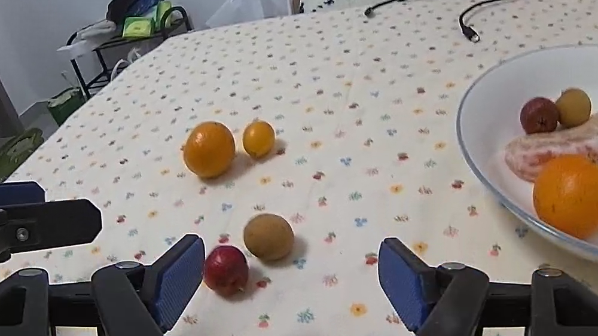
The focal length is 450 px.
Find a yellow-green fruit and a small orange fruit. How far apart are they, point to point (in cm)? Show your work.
Yellow-green fruit: at (269, 235), depth ≈ 22.8 cm
Small orange fruit: at (571, 189), depth ≈ 17.1 cm
Gap in the image plane ≈ 14.0 cm
Depth gap = 22.8 − 17.1 = 5.7 cm
Distance = √(gap in the image plane² + depth gap²) = √(14.0² + 5.7²) = 15.1 cm
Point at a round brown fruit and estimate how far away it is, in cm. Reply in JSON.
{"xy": [538, 116], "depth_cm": 24.3}
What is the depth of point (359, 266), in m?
0.216
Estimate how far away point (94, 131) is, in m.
0.432
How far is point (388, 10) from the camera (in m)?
0.537
